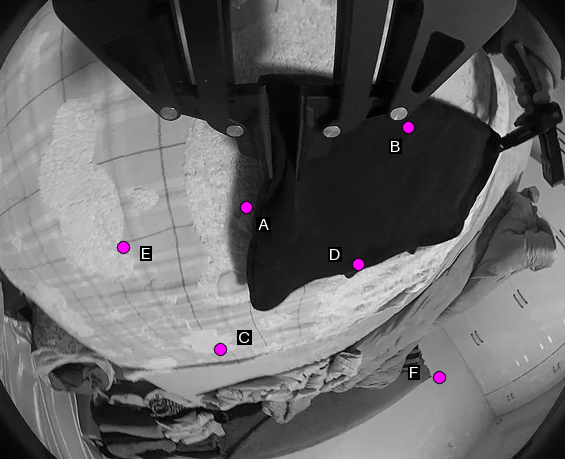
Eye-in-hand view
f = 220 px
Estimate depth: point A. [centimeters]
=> Approximately 18.3 centimetres
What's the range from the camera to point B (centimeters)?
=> Approximately 16.7 centimetres
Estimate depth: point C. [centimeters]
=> Approximately 37.8 centimetres
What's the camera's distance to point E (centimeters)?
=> Approximately 15.8 centimetres
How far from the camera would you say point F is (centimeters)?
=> Approximately 156.8 centimetres
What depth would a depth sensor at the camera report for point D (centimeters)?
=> Approximately 28.1 centimetres
